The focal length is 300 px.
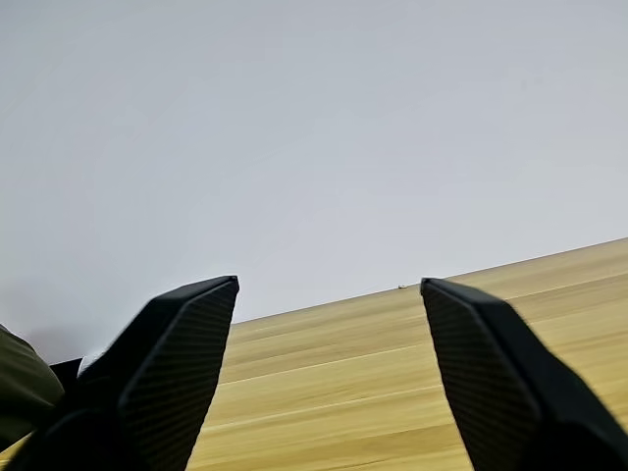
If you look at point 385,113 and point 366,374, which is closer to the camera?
point 366,374

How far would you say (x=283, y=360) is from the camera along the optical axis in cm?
54.2

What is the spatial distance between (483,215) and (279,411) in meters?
0.64

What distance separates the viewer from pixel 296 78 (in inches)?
26.80

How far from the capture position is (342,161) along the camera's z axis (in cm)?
71.1

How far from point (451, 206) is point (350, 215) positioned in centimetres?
24.5

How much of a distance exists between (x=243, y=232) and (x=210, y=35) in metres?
0.45

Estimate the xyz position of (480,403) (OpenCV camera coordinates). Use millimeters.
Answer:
(36, 33, 66)

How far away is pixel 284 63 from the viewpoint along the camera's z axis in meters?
0.68

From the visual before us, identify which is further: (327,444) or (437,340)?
(327,444)

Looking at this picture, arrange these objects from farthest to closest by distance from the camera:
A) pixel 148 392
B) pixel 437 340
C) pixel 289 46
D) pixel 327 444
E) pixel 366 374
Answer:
pixel 289 46
pixel 366 374
pixel 327 444
pixel 437 340
pixel 148 392

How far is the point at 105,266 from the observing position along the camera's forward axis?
2.587ft

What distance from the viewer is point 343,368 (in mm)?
468

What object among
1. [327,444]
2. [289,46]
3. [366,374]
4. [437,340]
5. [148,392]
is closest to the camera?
[148,392]

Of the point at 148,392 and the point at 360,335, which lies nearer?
the point at 148,392

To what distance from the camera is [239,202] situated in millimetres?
741

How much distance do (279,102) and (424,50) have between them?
34.2 cm

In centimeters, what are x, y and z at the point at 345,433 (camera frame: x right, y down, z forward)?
(3.0, 19.9, 33.1)

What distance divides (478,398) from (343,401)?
35.8 cm

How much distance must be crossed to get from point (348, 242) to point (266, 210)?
0.22m

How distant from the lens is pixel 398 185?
718mm

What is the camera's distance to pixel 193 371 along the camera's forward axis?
7.2 cm

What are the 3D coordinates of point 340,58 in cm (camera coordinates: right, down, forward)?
(5.0, -44.1, 66.8)
